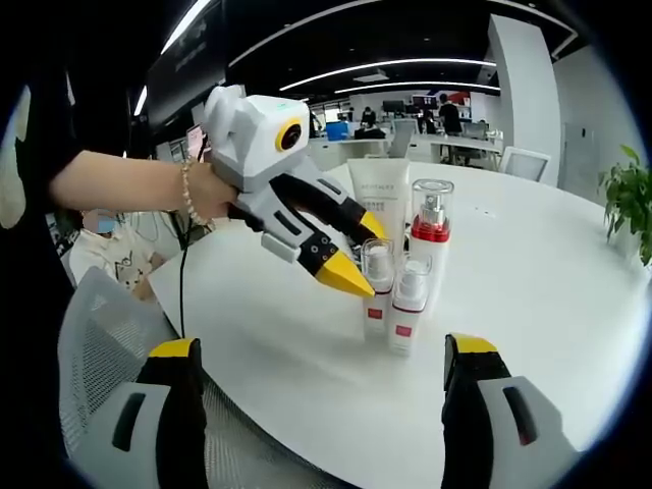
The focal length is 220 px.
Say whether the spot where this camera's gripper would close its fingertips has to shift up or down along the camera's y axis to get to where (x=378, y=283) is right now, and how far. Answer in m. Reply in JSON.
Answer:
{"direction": "up", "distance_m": 0.023}

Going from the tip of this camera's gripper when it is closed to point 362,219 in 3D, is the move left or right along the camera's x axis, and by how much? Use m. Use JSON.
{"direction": "right", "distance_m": 0.024}

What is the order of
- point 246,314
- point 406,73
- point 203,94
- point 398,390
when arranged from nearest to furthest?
point 398,390 → point 246,314 → point 203,94 → point 406,73

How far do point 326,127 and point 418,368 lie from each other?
3.079 metres

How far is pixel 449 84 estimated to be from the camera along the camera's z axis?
3.644m

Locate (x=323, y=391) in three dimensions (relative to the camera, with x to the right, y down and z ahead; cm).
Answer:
(0.1, 15.2, 18.7)

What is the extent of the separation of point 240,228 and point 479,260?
590 millimetres

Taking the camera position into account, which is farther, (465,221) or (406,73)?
(406,73)

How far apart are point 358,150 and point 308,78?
3.159 metres

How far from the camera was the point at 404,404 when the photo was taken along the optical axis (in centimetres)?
15.6

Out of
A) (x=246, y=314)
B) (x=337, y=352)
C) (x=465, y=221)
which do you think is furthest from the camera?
(x=465, y=221)

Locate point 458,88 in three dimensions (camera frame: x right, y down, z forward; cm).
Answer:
(352.2, -408.2, 359.7)

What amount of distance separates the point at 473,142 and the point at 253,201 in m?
3.032

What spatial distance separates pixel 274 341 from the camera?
25.4 cm

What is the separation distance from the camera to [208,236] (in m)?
0.586

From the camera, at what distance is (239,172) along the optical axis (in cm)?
14.5

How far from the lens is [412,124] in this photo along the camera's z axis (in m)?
2.726

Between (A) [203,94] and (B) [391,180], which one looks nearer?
(B) [391,180]

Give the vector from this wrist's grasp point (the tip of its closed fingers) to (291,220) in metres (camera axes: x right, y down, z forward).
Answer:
(-0.036, -0.075, 0.042)

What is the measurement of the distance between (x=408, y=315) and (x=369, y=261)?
0.059 metres

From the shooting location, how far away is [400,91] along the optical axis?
13.883 ft

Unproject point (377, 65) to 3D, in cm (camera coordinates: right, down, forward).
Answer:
(128.1, -423.0, 362.6)

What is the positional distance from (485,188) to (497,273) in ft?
1.618

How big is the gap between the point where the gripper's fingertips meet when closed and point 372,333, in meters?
0.133

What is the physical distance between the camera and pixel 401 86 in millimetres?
4213

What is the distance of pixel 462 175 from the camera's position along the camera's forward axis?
0.744m
